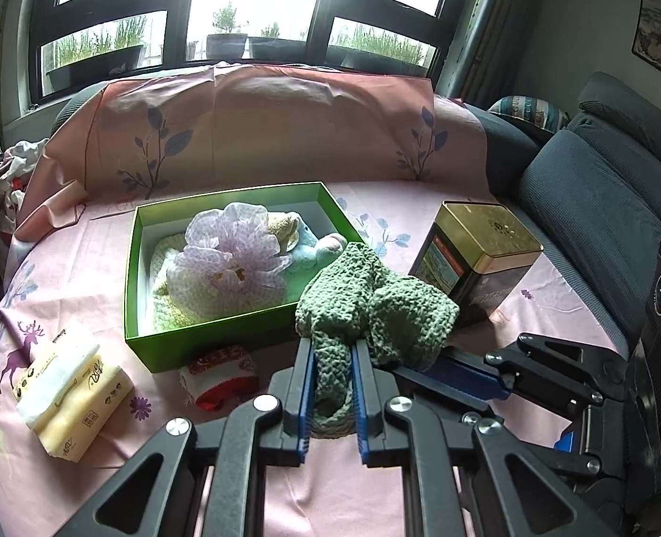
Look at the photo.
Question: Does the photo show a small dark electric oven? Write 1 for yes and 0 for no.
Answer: 0

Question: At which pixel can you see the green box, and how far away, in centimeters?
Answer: (223, 330), 24.4 centimeters

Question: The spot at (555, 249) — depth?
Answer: 67.3 centimeters

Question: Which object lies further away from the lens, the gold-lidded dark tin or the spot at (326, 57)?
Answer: the spot at (326, 57)

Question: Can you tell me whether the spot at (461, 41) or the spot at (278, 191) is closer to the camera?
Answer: the spot at (278, 191)

